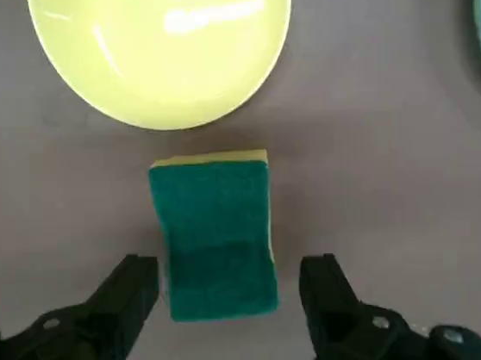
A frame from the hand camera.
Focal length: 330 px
Q1. Could you tell me the width of the sponge? Measure in centimetres. Round it.
A1. about 6cm

Q2. What's your best estimate of how long the sponge is? Measure in centimetres. Round it.
A2. about 10cm

Q3. Could you work out the distance between the sponge located at (214,237) and the small yellow dish located at (157,28)? Measure in centimetres. Round it.
A3. about 12cm

Q4. Work out how far the small yellow dish is from the camera's viewpoint. Measure in centimetres. Round it.
A4. about 19cm

